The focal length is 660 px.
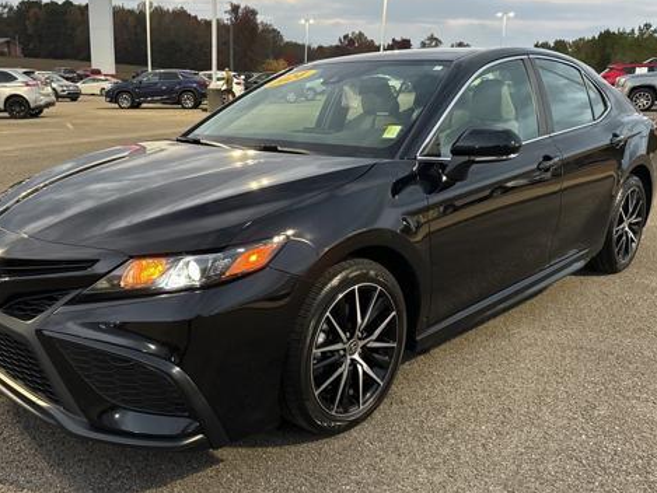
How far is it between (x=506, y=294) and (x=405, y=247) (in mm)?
1028

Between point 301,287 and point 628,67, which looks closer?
point 301,287

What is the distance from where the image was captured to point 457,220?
10.3 ft

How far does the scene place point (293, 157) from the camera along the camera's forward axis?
3.05m

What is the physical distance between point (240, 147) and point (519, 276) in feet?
5.53

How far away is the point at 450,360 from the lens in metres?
3.56

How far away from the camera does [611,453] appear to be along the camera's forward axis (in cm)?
276

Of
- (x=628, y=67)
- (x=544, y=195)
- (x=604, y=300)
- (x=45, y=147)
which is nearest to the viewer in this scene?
(x=544, y=195)

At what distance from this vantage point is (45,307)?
90.2 inches

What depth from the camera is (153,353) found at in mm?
2160

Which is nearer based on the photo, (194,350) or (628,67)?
(194,350)

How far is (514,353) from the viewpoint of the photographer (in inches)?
145

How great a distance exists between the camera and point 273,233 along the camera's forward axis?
2387 millimetres

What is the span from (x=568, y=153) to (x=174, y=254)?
2.66 metres

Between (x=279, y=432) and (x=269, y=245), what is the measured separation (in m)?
0.92

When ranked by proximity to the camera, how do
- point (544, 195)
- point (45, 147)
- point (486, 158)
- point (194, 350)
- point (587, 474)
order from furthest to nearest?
point (45, 147) → point (544, 195) → point (486, 158) → point (587, 474) → point (194, 350)

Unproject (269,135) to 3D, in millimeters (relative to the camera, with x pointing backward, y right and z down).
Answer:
(-3531, -316, -597)

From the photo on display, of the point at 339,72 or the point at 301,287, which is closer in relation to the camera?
the point at 301,287

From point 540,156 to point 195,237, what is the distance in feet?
7.32

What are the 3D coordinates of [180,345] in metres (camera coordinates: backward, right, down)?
(-2.17, -0.49, 0.33)

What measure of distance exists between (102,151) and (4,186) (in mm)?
5505

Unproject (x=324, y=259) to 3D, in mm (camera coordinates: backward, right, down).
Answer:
(-2496, -17, 50)

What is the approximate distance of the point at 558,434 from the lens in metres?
2.88
